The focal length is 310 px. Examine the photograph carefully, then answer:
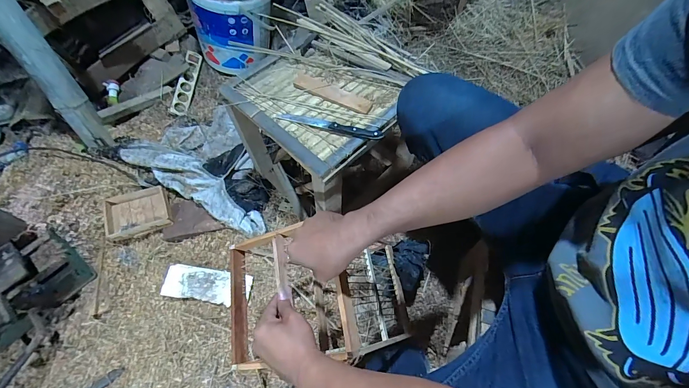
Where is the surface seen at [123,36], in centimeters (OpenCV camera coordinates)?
(-79.0, -56.2, 111.6)

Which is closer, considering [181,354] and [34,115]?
[181,354]

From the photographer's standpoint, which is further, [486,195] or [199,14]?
[199,14]

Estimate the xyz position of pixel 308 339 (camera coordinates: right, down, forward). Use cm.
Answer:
(-4.9, 19.8, 42.3)

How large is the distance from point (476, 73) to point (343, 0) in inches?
26.06

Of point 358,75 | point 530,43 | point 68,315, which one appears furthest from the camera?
point 530,43

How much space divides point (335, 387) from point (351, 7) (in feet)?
4.735

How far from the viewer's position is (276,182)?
0.974 metres

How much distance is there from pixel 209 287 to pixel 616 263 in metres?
0.855

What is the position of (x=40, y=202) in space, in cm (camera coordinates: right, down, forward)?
(-80.2, 2.2, 82.3)

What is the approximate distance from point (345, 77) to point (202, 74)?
0.784 metres

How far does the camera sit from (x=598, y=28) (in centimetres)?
116.9

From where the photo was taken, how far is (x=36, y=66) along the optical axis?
0.805 meters

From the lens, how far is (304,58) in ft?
2.474

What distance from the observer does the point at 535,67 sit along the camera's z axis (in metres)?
1.228

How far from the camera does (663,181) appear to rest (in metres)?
0.264

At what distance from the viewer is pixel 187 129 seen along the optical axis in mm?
1067

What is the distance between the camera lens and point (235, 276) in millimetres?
586

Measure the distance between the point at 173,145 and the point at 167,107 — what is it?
0.714ft

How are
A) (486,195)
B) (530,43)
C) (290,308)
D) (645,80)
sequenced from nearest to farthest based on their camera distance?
(645,80), (486,195), (290,308), (530,43)

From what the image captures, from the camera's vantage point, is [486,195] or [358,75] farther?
[358,75]

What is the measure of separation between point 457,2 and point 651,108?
135.5cm

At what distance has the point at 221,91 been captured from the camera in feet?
2.314
